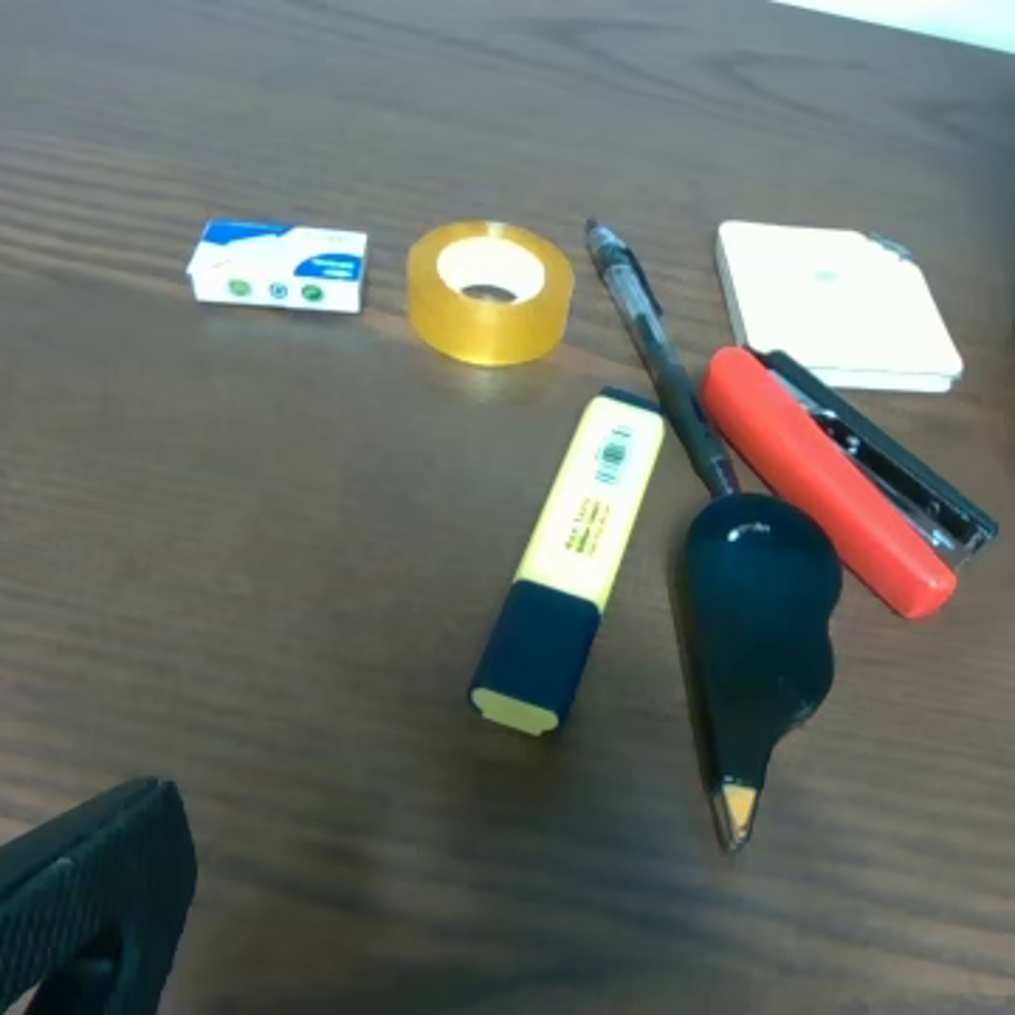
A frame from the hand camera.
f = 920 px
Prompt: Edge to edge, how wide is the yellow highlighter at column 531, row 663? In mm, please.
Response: 24 mm

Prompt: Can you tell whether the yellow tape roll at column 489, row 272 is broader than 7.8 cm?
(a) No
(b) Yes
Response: a

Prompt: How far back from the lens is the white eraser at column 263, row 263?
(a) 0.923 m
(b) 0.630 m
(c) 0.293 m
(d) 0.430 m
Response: c

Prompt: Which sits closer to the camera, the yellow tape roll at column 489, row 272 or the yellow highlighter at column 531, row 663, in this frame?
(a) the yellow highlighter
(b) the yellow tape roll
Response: a

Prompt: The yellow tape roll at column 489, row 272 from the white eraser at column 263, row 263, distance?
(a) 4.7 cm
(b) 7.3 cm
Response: b

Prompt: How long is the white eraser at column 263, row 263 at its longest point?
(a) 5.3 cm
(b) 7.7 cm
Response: a

